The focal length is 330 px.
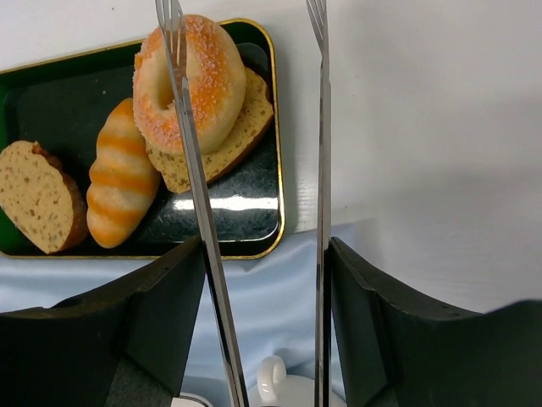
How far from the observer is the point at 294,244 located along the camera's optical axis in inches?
9.56

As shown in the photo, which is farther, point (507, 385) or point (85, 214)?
point (85, 214)

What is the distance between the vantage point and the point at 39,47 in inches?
12.69

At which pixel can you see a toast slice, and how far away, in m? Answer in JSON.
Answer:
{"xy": [229, 144], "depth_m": 0.247}

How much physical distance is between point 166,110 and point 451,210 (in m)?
0.209

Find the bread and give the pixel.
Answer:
(190, 80)

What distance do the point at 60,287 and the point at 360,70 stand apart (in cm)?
33.8

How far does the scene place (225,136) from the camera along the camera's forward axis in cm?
23.5

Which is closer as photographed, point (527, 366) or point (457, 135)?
point (527, 366)

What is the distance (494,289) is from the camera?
0.229 meters

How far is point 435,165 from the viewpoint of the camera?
0.234m

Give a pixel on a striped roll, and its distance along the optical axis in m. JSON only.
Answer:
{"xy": [123, 181], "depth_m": 0.265}

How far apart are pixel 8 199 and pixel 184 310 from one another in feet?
1.005

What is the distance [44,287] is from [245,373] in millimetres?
222

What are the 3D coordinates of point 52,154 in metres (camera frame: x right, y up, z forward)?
(-0.224, 0.046, 0.327)

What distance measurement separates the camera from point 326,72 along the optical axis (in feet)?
0.808

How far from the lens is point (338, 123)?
25.0cm

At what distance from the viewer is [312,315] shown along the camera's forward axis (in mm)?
249

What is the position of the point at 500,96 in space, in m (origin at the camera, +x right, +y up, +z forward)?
(0.148, 0.070, 0.220)

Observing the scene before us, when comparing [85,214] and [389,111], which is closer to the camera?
[389,111]
